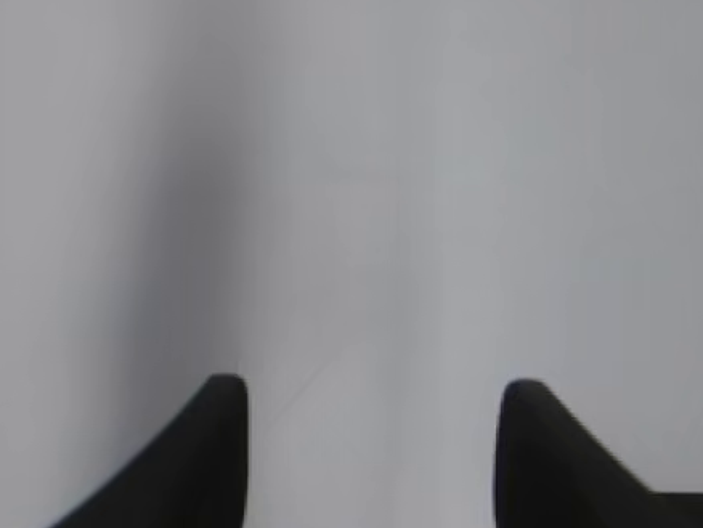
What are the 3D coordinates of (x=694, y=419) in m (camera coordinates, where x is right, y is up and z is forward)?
(0.164, -0.074, 0.384)

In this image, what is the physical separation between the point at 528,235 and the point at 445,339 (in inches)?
2.69

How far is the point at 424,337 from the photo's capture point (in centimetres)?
38.9

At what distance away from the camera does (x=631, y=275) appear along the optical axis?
0.396m

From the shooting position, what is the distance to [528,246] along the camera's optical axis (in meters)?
0.398

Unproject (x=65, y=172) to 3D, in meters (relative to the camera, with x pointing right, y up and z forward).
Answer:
(-0.145, 0.046, 0.401)

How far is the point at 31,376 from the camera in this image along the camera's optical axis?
0.384 meters

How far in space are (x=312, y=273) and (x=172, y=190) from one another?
8.3 centimetres

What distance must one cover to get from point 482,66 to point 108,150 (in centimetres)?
20.0

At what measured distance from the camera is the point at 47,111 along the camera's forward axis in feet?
1.333

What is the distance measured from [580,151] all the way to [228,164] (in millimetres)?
182

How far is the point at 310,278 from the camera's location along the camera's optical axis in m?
0.394

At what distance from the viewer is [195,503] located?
0.091m

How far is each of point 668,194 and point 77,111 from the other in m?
0.307

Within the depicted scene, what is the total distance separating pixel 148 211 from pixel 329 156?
0.313 ft

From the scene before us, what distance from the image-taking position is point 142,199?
399mm

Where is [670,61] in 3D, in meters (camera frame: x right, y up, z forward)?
(0.171, 0.108, 0.416)

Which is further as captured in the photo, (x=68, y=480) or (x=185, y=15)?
(x=185, y=15)

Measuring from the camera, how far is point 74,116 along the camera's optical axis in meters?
0.406
